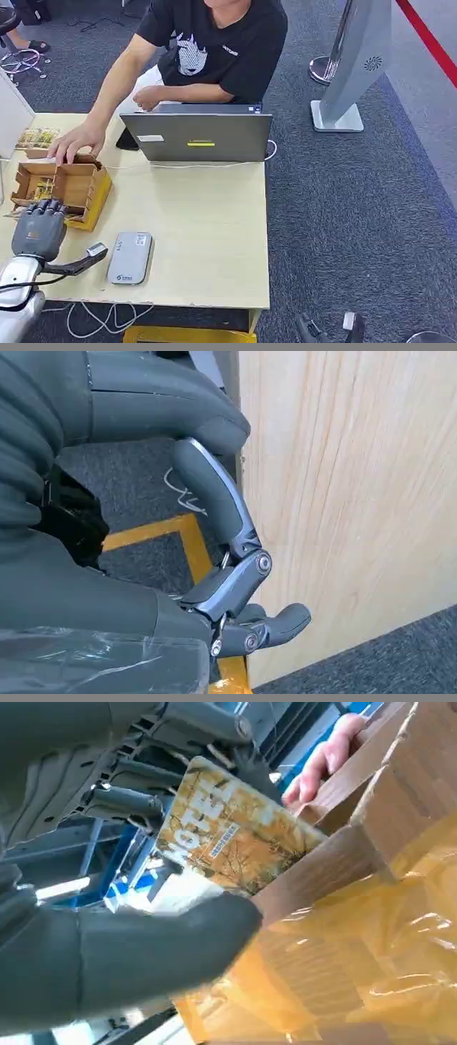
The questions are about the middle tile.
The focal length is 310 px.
How far is the bench near (391, 493) away from point (142, 572) (inches)? Format: JSON
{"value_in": 32.4}

Say how far point (350, 418) is from point (350, 621). I need it in inches. Format: JSON
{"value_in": 17.9}

For the log: distance between point (300, 419) and point (260, 409) (inches)? Format: JSON
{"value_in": 1.4}

Is the bench near (391, 493) nearer the camera than point (142, 572), or is it the reverse? Format: JSON
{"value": "bench near (391, 493)"}

From the camera, how far is point (164, 465) (inches)? Format: JSON
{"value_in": 54.4}

